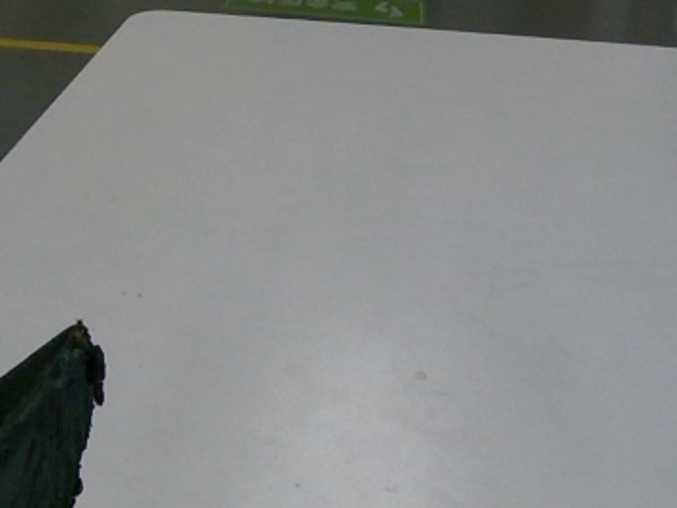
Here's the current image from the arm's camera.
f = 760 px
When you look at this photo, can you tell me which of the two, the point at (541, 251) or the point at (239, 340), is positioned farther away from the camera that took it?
That's the point at (541, 251).
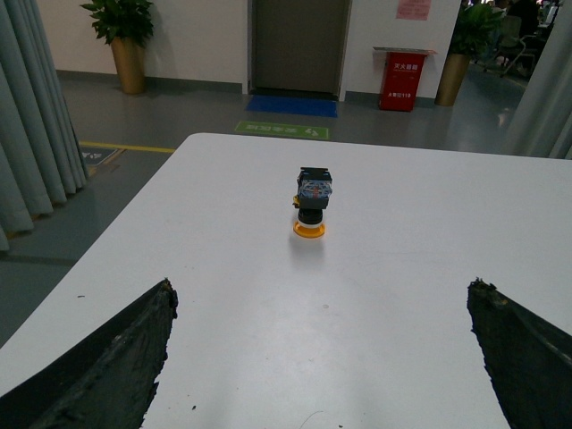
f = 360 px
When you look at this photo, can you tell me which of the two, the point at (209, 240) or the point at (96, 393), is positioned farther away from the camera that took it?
That's the point at (209, 240).
